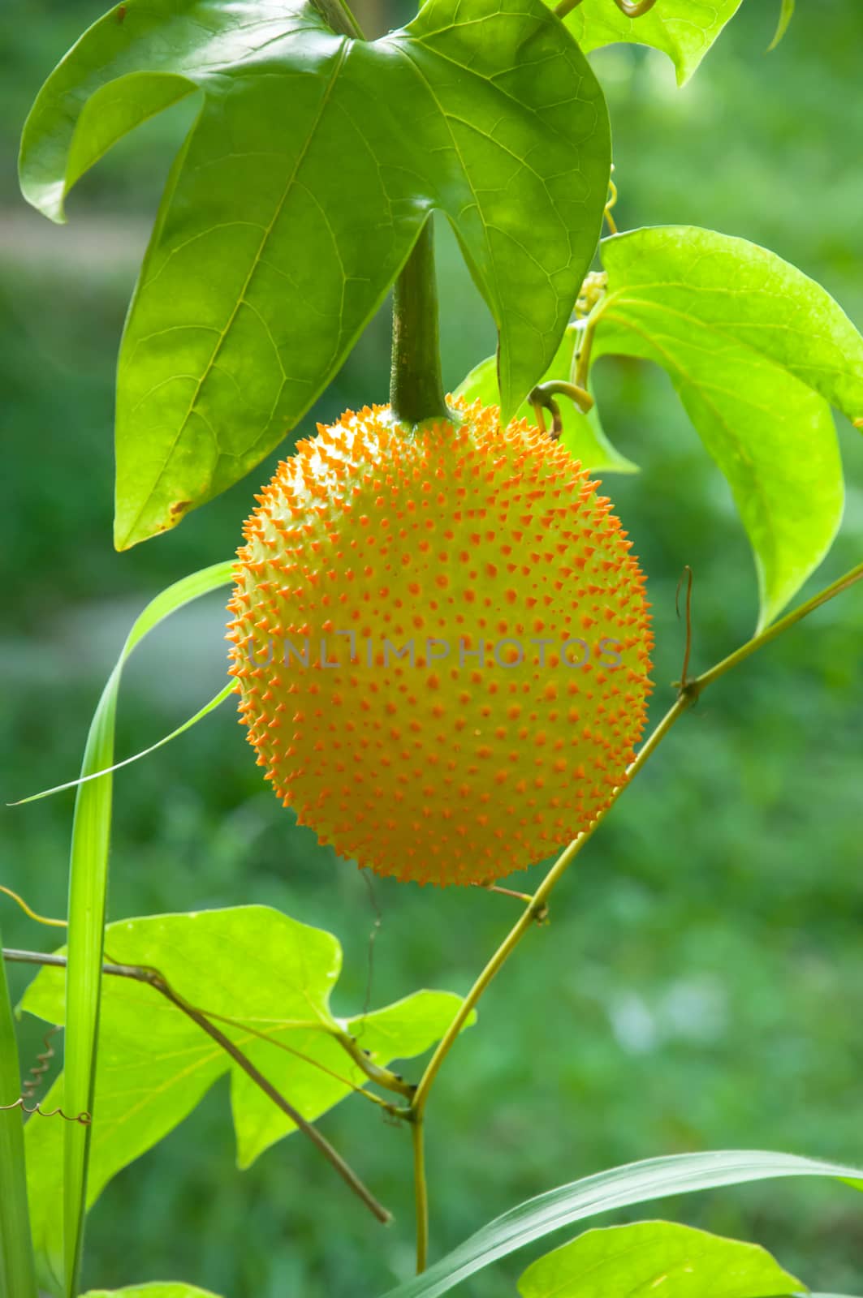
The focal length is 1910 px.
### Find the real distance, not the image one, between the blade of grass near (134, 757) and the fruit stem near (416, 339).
Around 0.130 m

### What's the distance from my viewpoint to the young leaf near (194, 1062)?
Around 0.591 m

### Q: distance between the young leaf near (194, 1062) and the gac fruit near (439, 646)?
Around 0.204 m

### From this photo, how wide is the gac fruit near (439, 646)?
Around 0.117 m

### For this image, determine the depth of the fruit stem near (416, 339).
Around 0.476 m

